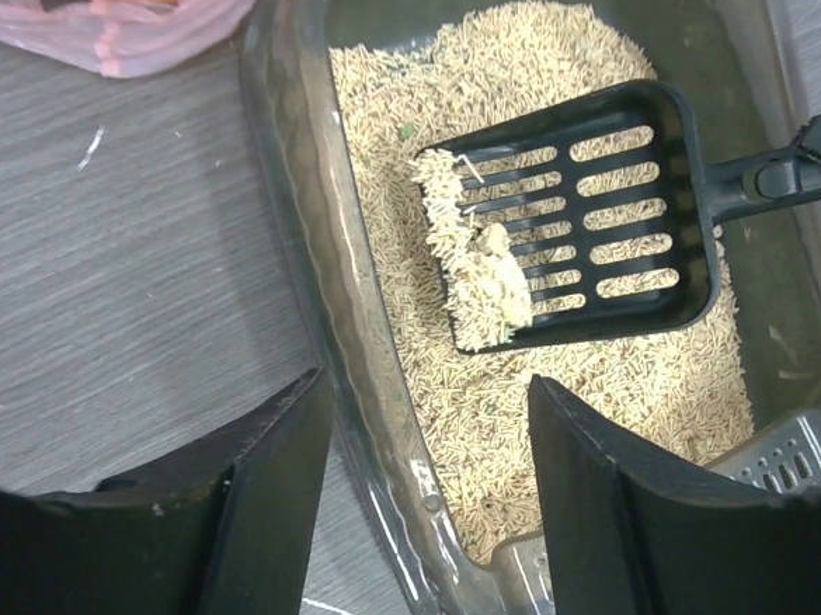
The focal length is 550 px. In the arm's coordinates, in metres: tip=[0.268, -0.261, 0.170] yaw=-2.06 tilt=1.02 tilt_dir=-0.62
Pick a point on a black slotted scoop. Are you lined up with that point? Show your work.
Black slotted scoop: pixel (591, 295)
Spot straight below the gripper: (393, 383)
Error right in the image ≈ 0.085 m
Error up in the image ≈ 0.040 m
Image right, in the arm's axes = (cos(yaw), sin(yaw)) = (cos(-2.06), sin(-2.06)) = (-0.470, -0.883)
Image up, in the arm's axes = (-sin(yaw), cos(yaw)) = (0.883, -0.470)
Move = error right × image right + error up × image up = 0.085 × (-0.470, -0.883) + 0.040 × (0.883, -0.470) = (-0.005, -0.094) m
New position = tip + move = (0.268, -0.261) + (-0.005, -0.094) = (0.263, -0.355) m
Distance to move = √((-0.005)² + (-0.094)²) = 0.094 m
Lined up (within 0.02 m)? 0.094 ≥ 0.02, so no
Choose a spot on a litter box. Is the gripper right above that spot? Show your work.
Litter box: pixel (715, 40)
Spot straight below the gripper: (393, 383)
Error right in the image ≈ 0.165 m
Error up in the image ≈ 0.180 m
Image right, in the arm's axes = (cos(yaw), sin(yaw)) = (cos(-2.06), sin(-2.06)) = (-0.470, -0.883)
Image up, in the arm's axes = (-sin(yaw), cos(yaw)) = (0.883, -0.470)
Move = error right × image right + error up × image up = 0.165 × (-0.470, -0.883) + 0.180 × (0.883, -0.470) = (0.081, -0.230) m
New position = tip + move = (0.268, -0.261) + (0.081, -0.230) = (0.349, -0.491) m
Distance to move = √(0.081² + (-0.230)²) = 0.244 m
Lined up (within 0.02 m)? 0.244 ≥ 0.02, so no
